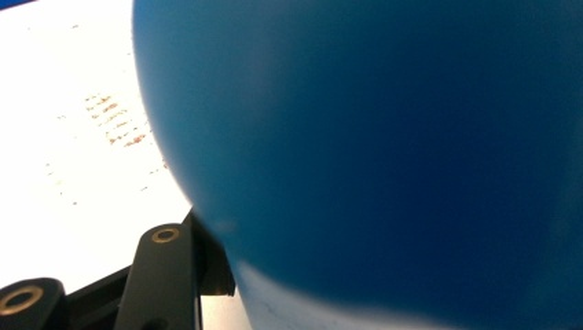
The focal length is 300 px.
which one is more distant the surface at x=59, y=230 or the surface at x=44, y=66 The surface at x=44, y=66
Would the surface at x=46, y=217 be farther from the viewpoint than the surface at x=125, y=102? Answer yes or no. No
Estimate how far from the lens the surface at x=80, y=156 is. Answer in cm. Approximately 20.7 centimetres
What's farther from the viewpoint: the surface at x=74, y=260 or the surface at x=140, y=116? The surface at x=140, y=116
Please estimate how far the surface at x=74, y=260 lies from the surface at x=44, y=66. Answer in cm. Approximately 19.6 centimetres
